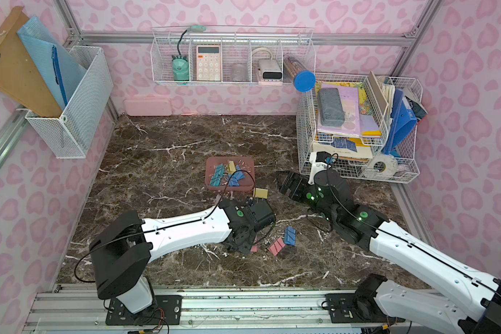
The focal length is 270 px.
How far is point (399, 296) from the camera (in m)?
0.590
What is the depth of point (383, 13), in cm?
92.2
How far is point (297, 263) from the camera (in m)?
0.828
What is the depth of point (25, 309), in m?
0.743
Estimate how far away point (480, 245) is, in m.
0.759
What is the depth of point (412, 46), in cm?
97.2
